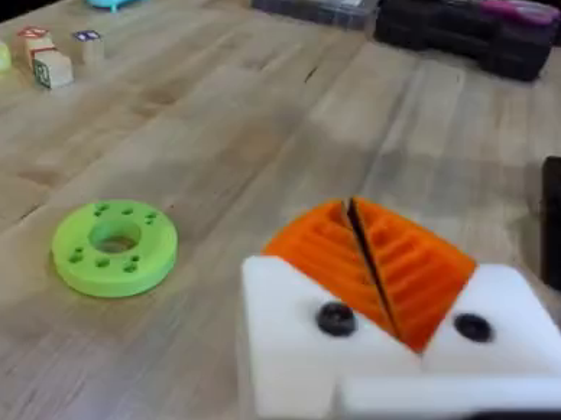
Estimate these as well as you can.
**narrower than 19 cm, the green disc? Reply YES or NO.**
YES

